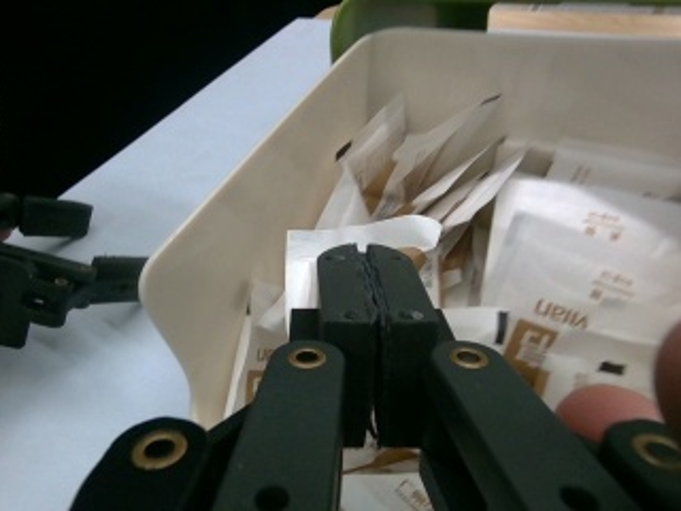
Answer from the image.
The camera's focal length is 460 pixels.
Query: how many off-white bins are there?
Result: There is one off-white bin.
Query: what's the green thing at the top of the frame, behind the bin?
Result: It looks like a curved green container, only partly in view.
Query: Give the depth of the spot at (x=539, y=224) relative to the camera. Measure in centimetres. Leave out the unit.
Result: 13.5
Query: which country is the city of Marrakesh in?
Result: Marrakesh is in Morocco.
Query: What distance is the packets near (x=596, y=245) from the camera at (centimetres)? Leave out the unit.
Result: 13.7
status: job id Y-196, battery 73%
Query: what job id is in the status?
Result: The job id is Y-196.
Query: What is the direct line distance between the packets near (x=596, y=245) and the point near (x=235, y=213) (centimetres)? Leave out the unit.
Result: 10.5
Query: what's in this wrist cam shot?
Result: A black gripper is reaching into an off-white bin full of white paper packets with brown printing, with another black gripper partly visible at the left edge.
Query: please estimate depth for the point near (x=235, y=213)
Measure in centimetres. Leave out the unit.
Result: 13.1
